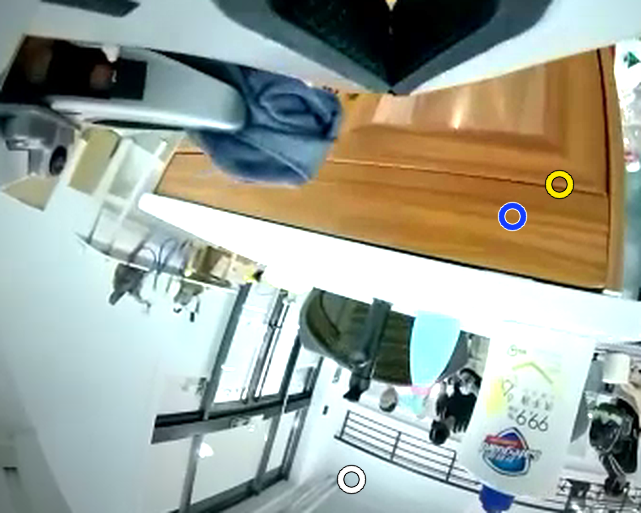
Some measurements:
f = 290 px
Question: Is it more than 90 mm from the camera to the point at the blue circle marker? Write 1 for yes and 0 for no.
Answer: 1

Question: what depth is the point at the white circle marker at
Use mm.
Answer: 5297 mm

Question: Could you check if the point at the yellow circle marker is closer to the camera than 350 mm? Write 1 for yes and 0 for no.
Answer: 1

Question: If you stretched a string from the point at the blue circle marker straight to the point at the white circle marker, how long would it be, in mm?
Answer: 6974 mm

